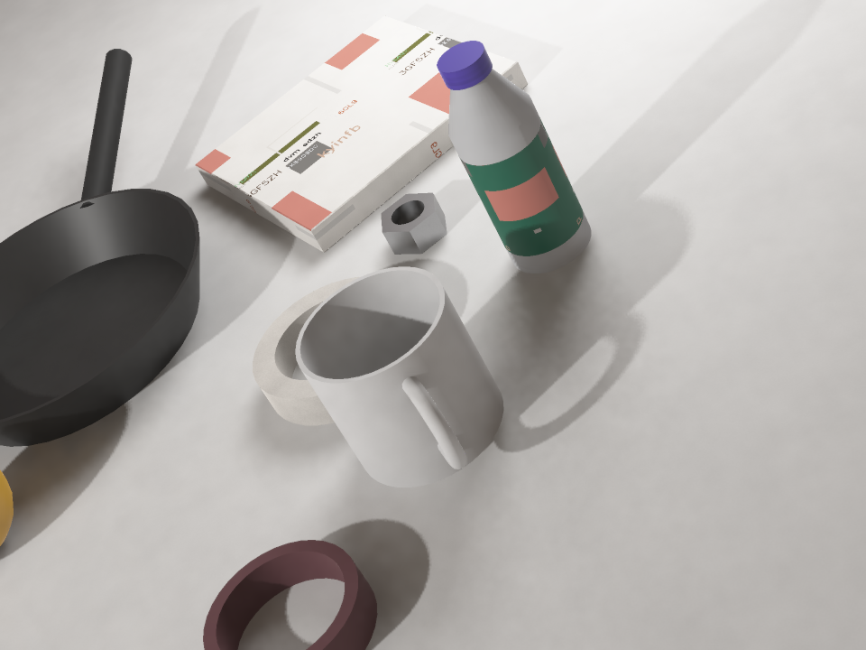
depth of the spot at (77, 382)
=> 116.6 cm
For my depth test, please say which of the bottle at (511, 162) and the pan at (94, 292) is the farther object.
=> the pan
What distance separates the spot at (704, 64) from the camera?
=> 114.1 cm
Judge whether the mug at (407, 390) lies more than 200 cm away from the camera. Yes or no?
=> no
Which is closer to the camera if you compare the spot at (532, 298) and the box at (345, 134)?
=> the spot at (532, 298)
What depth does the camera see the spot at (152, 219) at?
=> 124.2 cm
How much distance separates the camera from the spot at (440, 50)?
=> 126.1 cm
